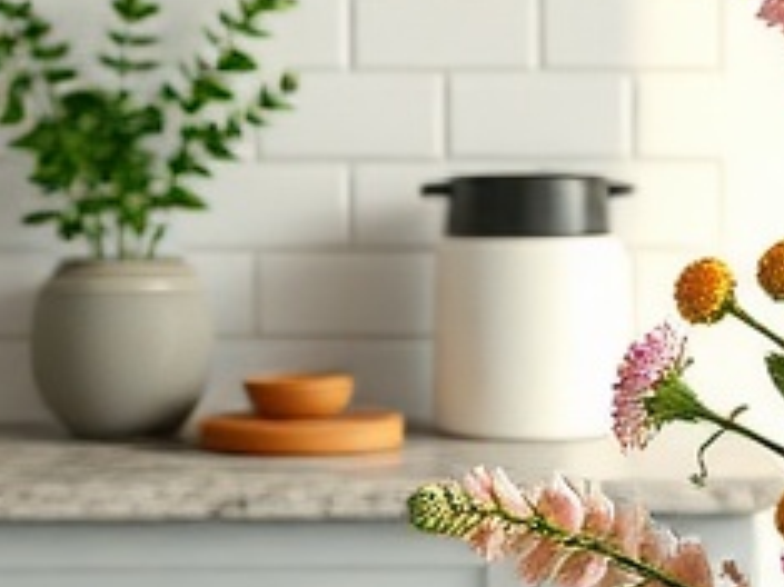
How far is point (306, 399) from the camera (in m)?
3.14
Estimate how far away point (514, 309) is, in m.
3.18
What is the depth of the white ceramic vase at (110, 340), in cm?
321.7
